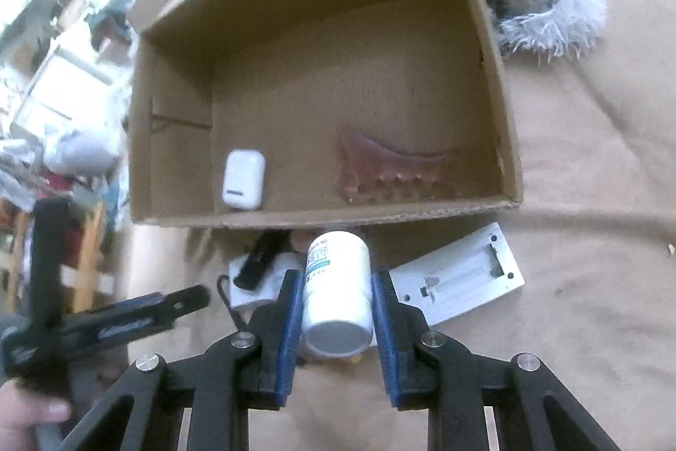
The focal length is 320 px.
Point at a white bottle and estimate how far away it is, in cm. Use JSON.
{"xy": [338, 292], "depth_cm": 10.3}
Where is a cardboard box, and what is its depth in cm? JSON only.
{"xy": [495, 60], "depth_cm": 11.5}
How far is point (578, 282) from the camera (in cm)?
15.0
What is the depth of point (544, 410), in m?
0.048
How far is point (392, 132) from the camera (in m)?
0.238
